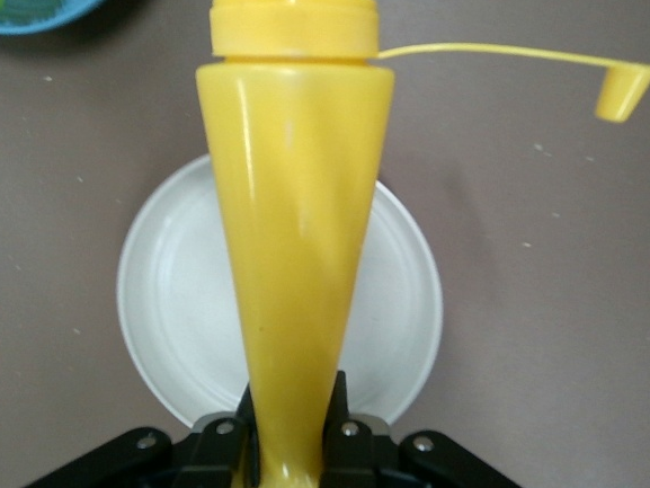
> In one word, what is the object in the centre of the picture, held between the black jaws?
Bottle
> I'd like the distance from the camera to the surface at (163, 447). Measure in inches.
4.4 inches.
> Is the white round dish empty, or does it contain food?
It appears empty
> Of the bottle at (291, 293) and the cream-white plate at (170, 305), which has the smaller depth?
The bottle.
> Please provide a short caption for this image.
Robotic gripper holding a yellow bottle above a white dish
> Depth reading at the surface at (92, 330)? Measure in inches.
12.2 inches.
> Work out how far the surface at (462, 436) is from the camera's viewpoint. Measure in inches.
11.4 inches.
